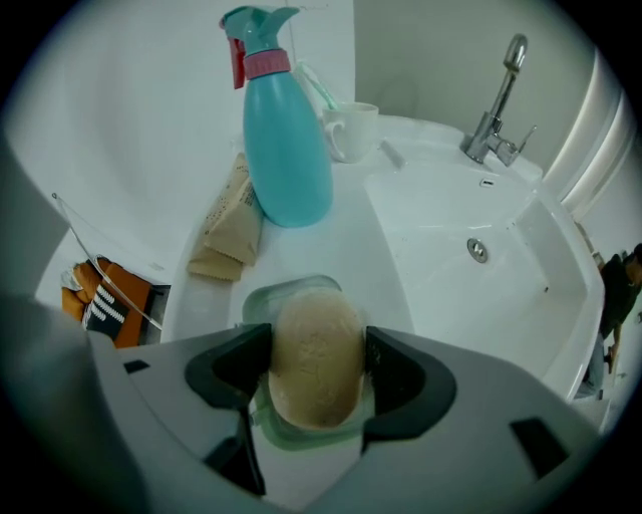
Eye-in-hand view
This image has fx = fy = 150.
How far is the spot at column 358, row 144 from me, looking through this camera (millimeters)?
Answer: approximately 178mm
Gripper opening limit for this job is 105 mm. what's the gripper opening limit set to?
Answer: The gripper opening limit is 105 mm.
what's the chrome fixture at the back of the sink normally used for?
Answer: It is a faucet, used to supply and control running water for washing.
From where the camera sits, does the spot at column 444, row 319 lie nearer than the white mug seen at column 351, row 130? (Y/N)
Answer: N
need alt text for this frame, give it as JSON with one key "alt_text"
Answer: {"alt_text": "Wrist camera view of a gripper around a bar of soap beside a white sink, with a teal spray bottle and a white mug nearby"}
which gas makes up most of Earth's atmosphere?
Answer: Nitrogen
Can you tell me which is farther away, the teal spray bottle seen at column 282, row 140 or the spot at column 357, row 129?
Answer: the spot at column 357, row 129
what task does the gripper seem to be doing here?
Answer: It seems to be picking up a bar of soap from a soap dish or placing it there.
